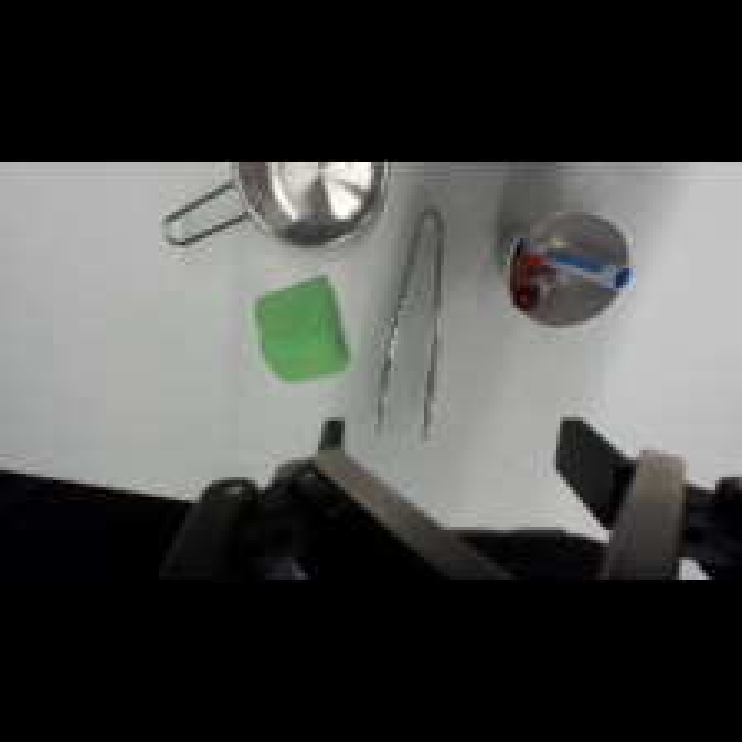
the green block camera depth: 0.409 m.
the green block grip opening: 0.082 m.
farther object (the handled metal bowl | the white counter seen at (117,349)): The white counter.
